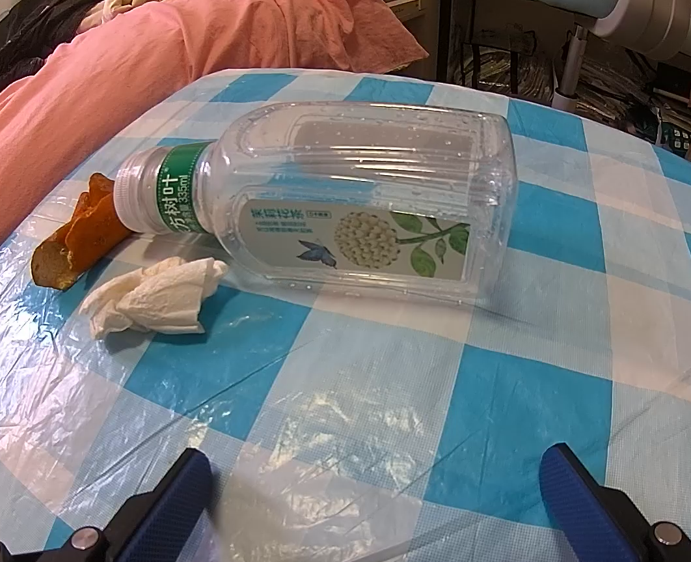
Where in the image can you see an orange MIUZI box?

The camera can't see the orange MIUZI box from here.

Locate the blue-and-white checked table and estimate the distance from the camera (mm).

(x=539, y=393), 112 millimeters

Where in the image do you see the crumpled white tissue, and how far from the camera (in mm)?

(x=155, y=295), 131 millimeters

